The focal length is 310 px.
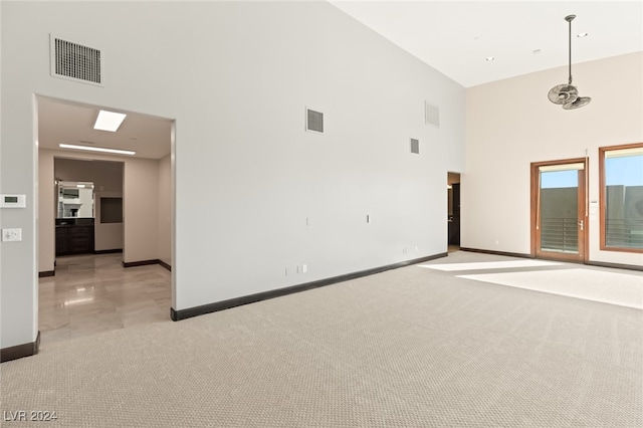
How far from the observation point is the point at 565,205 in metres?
7.79

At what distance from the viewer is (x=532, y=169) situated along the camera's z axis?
820 centimetres

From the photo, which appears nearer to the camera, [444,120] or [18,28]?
[18,28]

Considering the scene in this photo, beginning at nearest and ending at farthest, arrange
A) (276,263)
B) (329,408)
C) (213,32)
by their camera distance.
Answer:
(329,408) → (213,32) → (276,263)

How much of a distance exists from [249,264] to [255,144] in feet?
5.63

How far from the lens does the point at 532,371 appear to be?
2.56 m

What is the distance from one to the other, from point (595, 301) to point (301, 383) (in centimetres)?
464

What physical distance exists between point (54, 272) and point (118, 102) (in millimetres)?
5172

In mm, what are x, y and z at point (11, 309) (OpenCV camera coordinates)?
(-2755, 853, 2738)

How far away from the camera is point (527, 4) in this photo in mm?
5328

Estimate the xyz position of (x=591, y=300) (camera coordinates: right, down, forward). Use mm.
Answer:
(3964, 1277, 4527)

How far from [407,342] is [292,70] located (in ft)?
13.6

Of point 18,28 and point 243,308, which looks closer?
point 18,28

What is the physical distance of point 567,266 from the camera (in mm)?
7102

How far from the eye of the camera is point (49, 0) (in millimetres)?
2896

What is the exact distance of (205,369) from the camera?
2.57 meters

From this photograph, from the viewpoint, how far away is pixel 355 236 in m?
5.90

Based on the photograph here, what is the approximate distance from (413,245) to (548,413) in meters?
5.43

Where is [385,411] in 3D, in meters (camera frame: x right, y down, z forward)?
(0.43, 1.32, 2.06)

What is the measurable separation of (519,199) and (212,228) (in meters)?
8.11

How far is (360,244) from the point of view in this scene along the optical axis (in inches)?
237

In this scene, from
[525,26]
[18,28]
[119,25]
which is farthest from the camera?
[525,26]

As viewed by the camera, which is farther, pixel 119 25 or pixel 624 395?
pixel 119 25
